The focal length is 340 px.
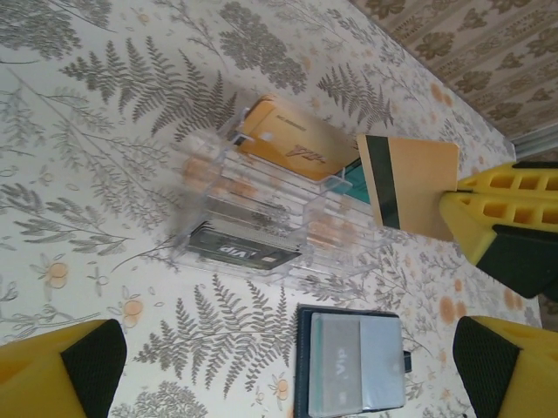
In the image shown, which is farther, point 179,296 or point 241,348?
point 241,348

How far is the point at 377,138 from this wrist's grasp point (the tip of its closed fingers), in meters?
0.127

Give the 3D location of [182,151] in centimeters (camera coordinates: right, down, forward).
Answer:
(-9.1, -5.4, 31.1)

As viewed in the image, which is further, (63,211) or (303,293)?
(303,293)

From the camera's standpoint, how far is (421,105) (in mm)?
598

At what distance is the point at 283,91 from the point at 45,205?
275 mm

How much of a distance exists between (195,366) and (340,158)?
20.4 cm

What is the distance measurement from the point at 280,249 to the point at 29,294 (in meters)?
0.178

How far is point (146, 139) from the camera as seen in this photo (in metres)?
0.293

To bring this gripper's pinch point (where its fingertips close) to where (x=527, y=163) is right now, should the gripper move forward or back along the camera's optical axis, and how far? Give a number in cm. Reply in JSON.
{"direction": "forward", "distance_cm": 8.3}

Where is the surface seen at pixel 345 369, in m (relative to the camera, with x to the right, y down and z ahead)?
(0.066, 0.165, 0.348)

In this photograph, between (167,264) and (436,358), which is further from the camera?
(436,358)

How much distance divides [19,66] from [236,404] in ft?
1.034

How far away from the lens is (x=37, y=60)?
25.8 centimetres

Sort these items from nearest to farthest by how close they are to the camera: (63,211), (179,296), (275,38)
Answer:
1. (63,211)
2. (179,296)
3. (275,38)

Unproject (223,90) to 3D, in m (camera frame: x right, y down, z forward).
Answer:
(-0.061, -0.125, 0.354)

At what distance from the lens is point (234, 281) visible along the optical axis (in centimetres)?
31.0

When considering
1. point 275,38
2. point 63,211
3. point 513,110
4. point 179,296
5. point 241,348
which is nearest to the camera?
point 63,211

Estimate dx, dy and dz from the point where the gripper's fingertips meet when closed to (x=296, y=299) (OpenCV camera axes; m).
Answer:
(0.012, 0.057, 0.252)

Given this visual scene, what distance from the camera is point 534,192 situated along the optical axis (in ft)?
0.536

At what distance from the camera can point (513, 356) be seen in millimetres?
71

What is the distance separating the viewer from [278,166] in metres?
0.276

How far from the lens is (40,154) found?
0.244 m

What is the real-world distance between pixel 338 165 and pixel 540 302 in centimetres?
71.7

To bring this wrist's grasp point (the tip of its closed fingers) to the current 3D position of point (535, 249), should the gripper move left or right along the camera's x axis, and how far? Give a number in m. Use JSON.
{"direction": "right", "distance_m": 0.113}

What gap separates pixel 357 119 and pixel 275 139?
0.264 m

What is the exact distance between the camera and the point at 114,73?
29.0cm
